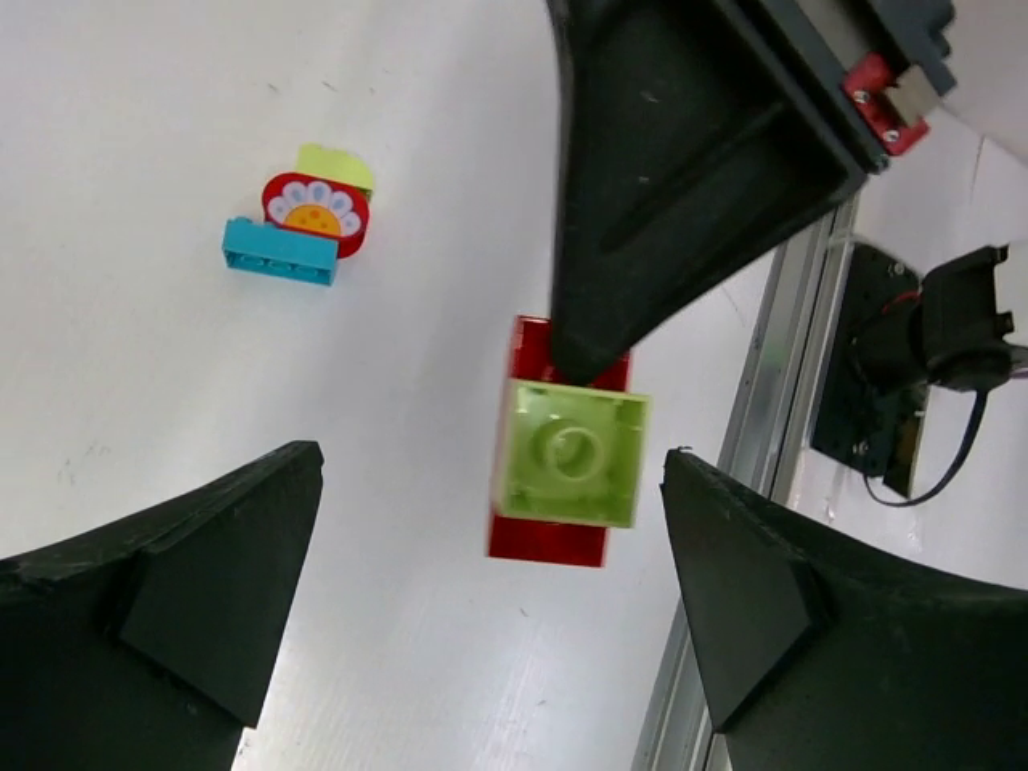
Q1. Next: overall length of the cyan brick @ x=281, y=254. I need it in centimetres. Return JSON.
A1. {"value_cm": 6.4}

Q2. Checking: how far is the red flower brick @ x=317, y=209 from my camera right now? I need it in centimetres. Return JSON.
A2. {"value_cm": 38.2}

Q3. The cyan brick @ x=281, y=254 is how far from the camera? I need it in centimetres. Return JSON.
A3. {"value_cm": 37.1}

Q4. What's the camera's distance to the lime brick @ x=334, y=164? I need it in centimetres. Return JSON.
A4. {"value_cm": 39.1}

